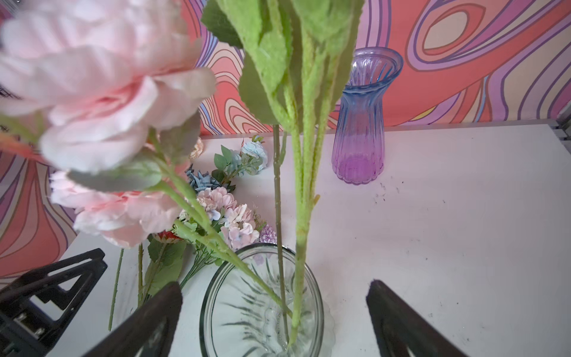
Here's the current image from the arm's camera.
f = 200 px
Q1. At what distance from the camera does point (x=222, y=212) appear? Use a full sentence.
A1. Point (x=222, y=212) is at a depth of 35.7cm.

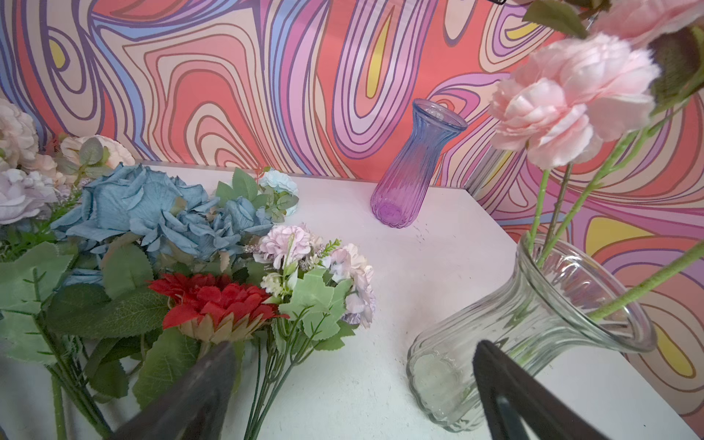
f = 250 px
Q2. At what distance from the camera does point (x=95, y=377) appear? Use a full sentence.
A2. Point (x=95, y=377) is at a depth of 17.8cm.

